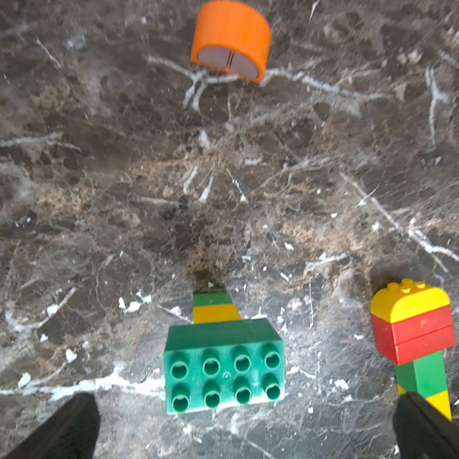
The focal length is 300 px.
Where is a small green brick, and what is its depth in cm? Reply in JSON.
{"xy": [204, 299], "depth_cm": 25.0}
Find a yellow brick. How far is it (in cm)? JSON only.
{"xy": [228, 311], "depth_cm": 21.9}
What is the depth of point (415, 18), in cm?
29.1
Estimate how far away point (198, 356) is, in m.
0.152
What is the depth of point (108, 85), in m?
0.244
